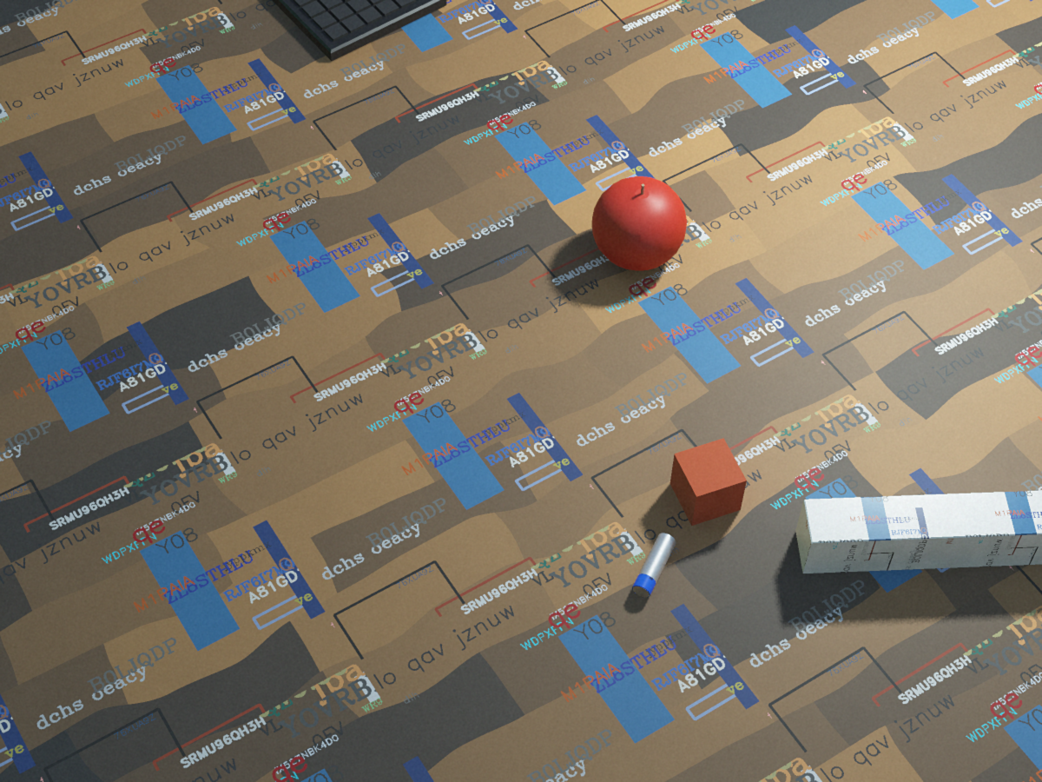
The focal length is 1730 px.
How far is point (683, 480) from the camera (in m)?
1.291
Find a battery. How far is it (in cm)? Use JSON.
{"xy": [654, 565], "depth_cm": 126.8}
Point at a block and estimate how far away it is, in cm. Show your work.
Location: (708, 481)
Edge pixels: (696, 447), (720, 516)
Size in the image = √((720 - 696)² + (516 - 447)²) = 73 px
Physical size ≈ 5.5 cm
Distance from the camera = focal length · physical size / size in the image = 1730 · 5.5 / 73 = 130.3 cm
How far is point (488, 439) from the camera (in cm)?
135.0
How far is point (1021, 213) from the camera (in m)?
1.496
